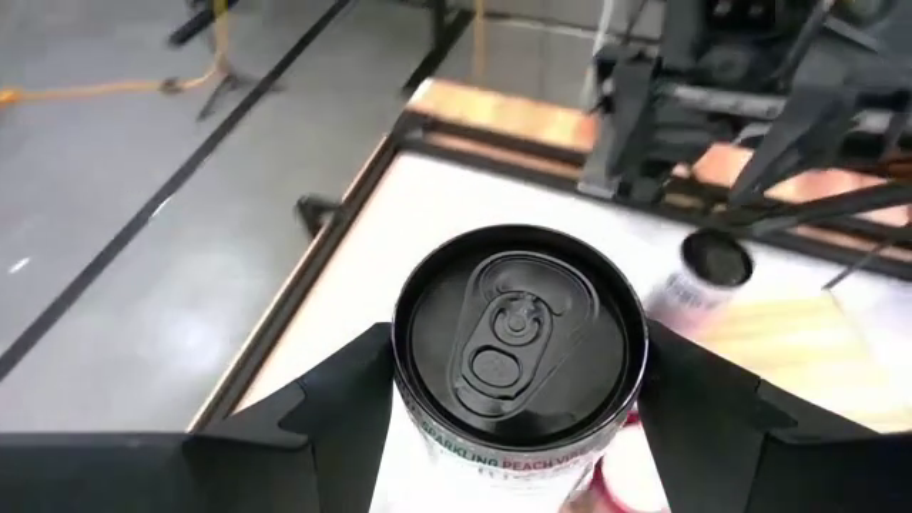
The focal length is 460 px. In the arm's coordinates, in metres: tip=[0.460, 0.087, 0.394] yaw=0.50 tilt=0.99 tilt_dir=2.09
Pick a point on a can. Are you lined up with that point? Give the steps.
Can: at (516, 349)
Going straight down, the gripper lands at: (502, 340)
Error right in the image ≈ 0.002 m
Error up in the image ≈ -0.008 m
Image right, in the arm's axes = (cos(yaw), sin(yaw)) = (cos(0.50), sin(0.50)) = (0.878, 0.479)
Image up, in the arm's axes = (-sin(yaw), cos(yaw)) = (-0.479, 0.878)
Move = error right · image right + error up · image up = 0.002 · (0.878, 0.479) + (-0.008) · (-0.479, 0.878) = (0.006, -0.006) m
New position = tip + move = (0.460, 0.087) + (0.006, -0.006) = (0.466, 0.081) m
Distance to move = √(0.006² + (-0.006)²) = 0.008 m
Lined up (within 0.02 m)? 0.008 < 0.02, so yes
